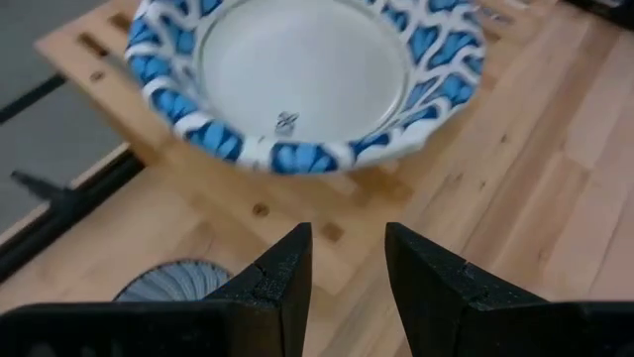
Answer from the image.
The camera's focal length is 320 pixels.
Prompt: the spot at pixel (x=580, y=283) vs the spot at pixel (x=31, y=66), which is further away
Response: the spot at pixel (x=31, y=66)

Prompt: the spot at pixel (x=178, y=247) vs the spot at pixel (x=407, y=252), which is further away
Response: the spot at pixel (x=178, y=247)

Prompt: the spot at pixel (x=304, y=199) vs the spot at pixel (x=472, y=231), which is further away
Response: the spot at pixel (x=472, y=231)

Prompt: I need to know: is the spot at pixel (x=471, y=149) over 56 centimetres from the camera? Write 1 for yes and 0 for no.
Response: 0

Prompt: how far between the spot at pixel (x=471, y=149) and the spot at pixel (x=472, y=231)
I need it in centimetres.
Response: 11.4 centimetres

